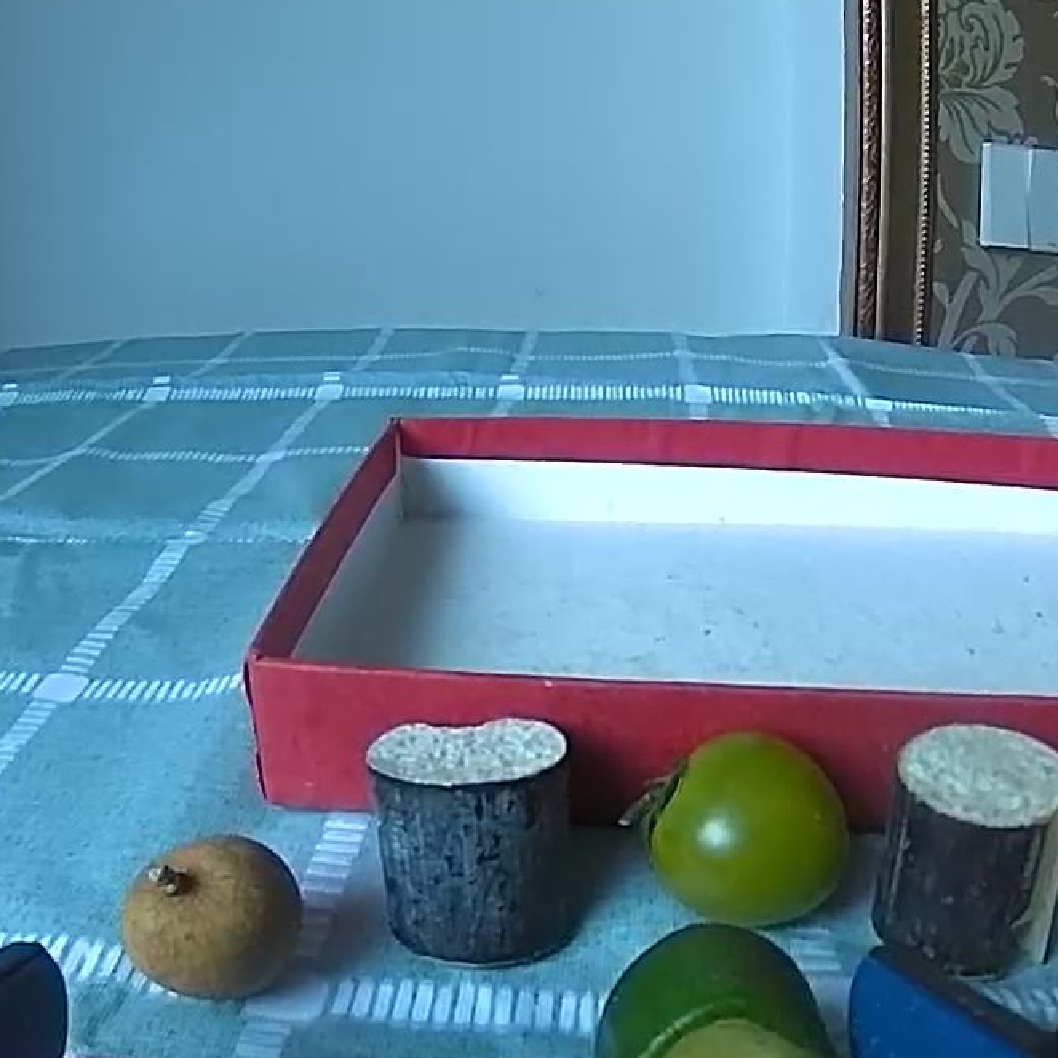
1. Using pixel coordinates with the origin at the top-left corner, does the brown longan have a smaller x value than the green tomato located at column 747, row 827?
Yes.
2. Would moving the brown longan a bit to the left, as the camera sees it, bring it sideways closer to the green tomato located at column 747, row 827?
No.
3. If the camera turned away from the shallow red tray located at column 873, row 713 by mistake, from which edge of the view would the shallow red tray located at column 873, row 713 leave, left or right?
Right.
